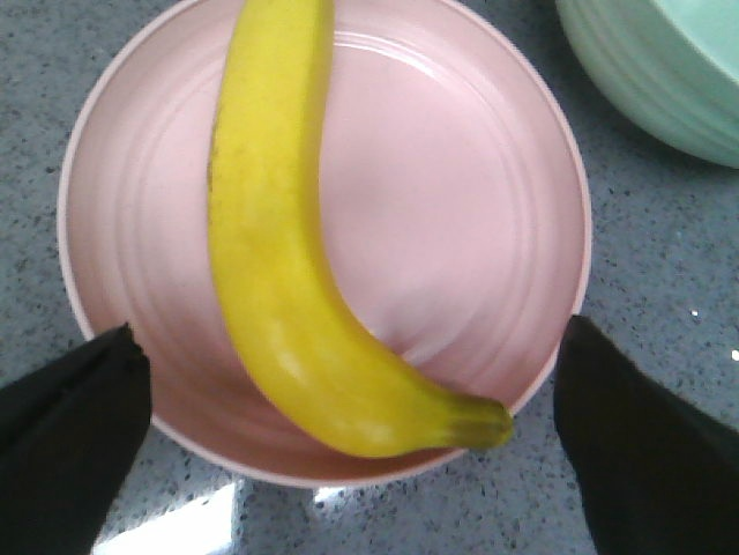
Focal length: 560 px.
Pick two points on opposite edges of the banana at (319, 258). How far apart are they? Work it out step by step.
True size ≈ 15.4 cm
Opposite edges: (228, 47), (403, 452)
Apparent size = √((403 − 228)² + (452 − 47)²) = 441 px
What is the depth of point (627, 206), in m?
0.26
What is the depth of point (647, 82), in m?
0.19
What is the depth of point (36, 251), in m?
0.22
